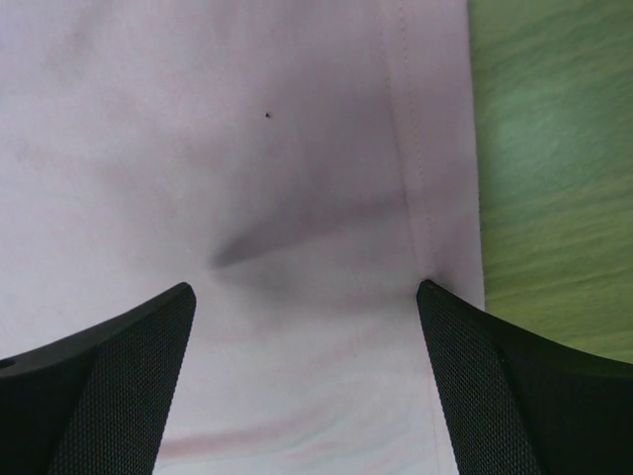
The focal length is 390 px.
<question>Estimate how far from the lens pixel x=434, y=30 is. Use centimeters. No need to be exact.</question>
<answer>11 cm</answer>
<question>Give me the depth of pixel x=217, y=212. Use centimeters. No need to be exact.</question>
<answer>15 cm</answer>
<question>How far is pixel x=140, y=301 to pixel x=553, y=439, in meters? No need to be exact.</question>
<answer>0.17 m</answer>
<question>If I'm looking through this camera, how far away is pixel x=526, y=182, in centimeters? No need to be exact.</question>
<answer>12 cm</answer>
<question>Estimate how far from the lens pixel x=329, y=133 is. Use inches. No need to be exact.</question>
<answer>5 in</answer>
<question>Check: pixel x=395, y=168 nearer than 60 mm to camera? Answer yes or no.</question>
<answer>No</answer>
